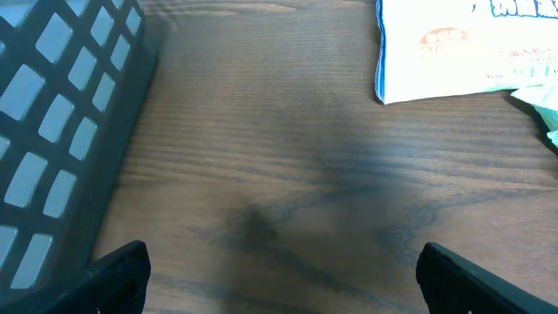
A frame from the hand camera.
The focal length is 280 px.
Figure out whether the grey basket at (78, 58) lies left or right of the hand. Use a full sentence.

To bring the tool in line with the grey basket, nudge it left.

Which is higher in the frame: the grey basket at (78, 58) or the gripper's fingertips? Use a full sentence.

The grey basket at (78, 58) is higher in the frame.

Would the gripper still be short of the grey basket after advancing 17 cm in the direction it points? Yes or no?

No

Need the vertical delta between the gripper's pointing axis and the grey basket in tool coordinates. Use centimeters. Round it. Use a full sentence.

In the wrist camera image, the vertical offset of the grey basket from the gripper's pointing line is 5 cm up.

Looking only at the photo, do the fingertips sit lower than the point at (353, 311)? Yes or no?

No.

